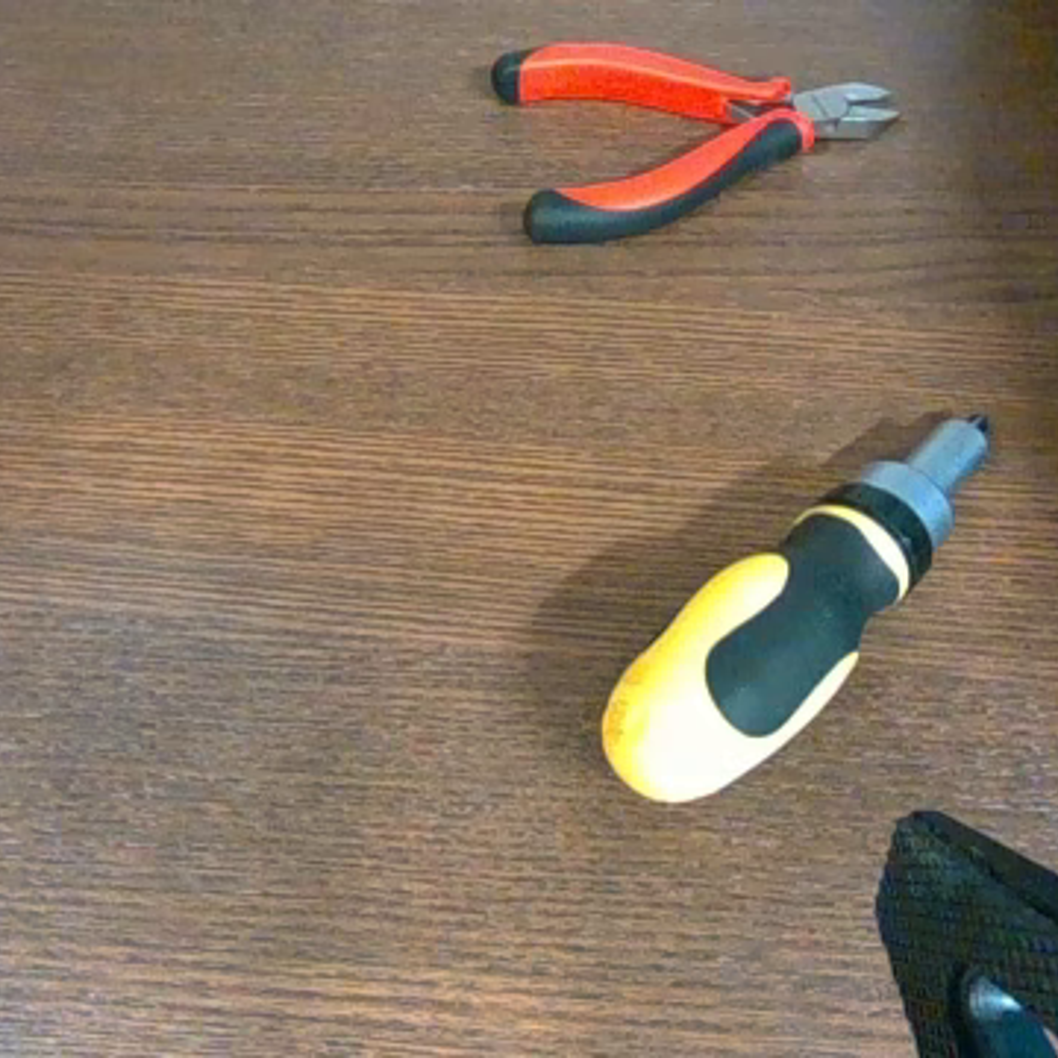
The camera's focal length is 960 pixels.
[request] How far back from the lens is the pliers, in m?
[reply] Approx. 0.252 meters
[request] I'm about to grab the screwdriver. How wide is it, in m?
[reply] Approx. 0.024 meters
